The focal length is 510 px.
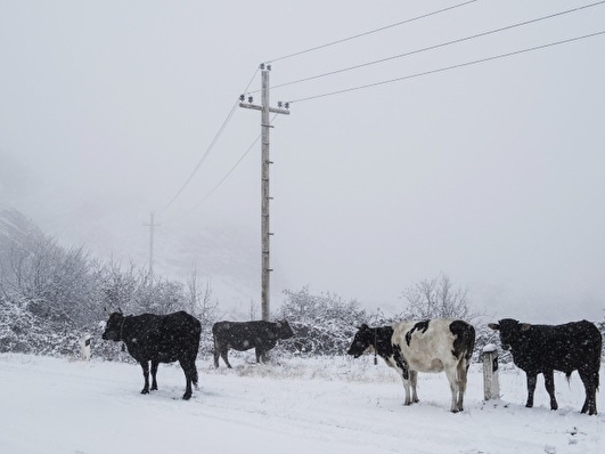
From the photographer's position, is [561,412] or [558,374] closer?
[561,412]

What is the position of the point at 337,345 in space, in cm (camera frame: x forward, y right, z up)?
(2303, 159, -530)

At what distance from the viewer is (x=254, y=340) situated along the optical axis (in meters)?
18.5

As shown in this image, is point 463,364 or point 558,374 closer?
point 463,364

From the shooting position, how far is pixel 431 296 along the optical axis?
25.1 meters

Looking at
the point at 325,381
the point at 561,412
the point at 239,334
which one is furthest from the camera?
the point at 239,334

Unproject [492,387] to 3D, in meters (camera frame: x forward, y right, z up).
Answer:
(9.62, 3.58, -3.01)

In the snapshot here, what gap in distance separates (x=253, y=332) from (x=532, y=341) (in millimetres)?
11191

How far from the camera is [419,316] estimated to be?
78.3 ft

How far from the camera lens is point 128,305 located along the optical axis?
81.1 feet

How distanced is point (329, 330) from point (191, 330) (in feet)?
42.9

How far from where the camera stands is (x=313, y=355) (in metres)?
22.4

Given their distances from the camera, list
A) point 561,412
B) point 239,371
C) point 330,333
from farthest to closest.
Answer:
point 330,333, point 239,371, point 561,412

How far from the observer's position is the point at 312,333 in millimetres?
23249

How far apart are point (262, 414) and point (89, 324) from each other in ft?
64.5

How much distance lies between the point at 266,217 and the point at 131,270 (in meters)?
10.5

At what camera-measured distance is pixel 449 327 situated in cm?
906

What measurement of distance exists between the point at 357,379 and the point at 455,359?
4.93m

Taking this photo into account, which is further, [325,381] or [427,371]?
[325,381]

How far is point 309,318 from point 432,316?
569cm

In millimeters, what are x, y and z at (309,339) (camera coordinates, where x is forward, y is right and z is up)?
(23109, 310, -5060)

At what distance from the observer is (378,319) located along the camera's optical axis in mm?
23039

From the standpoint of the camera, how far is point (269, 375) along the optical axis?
1385 cm
